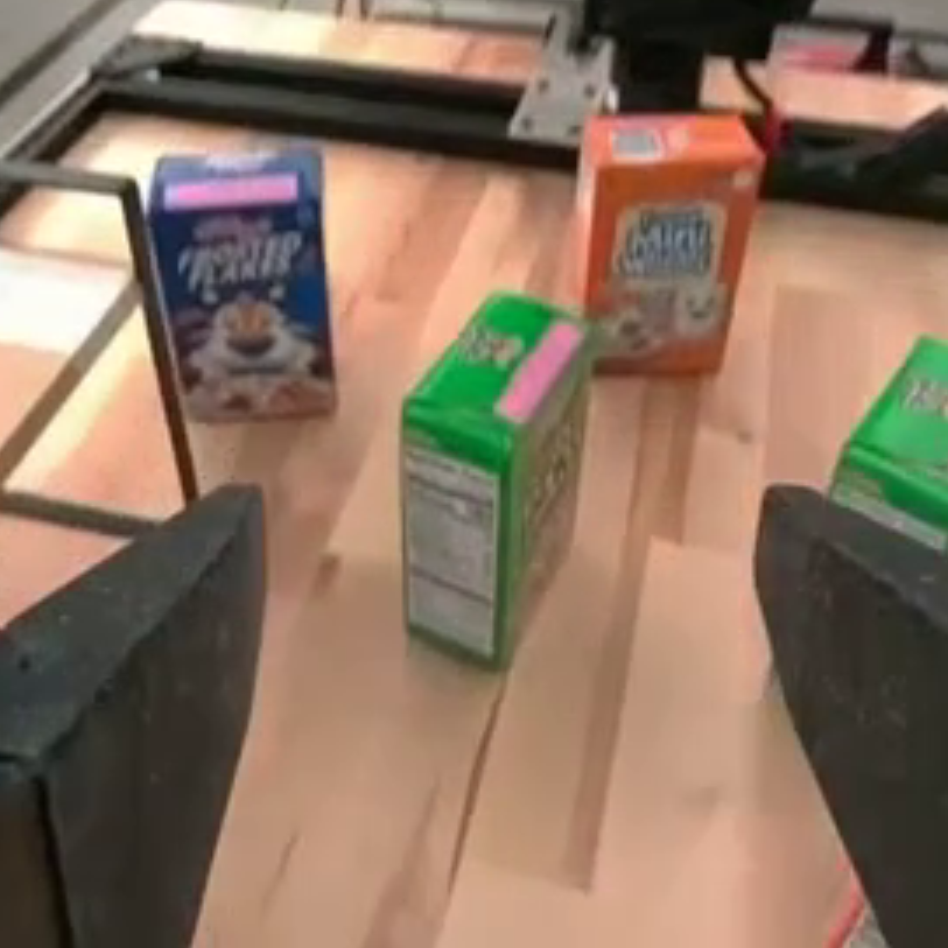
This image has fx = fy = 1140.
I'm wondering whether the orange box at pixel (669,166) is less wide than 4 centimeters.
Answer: no
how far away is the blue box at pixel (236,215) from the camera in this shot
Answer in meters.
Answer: about 0.468 meters
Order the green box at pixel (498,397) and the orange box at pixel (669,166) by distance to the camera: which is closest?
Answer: the green box
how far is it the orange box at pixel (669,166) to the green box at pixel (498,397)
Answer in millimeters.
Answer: about 168 millimeters
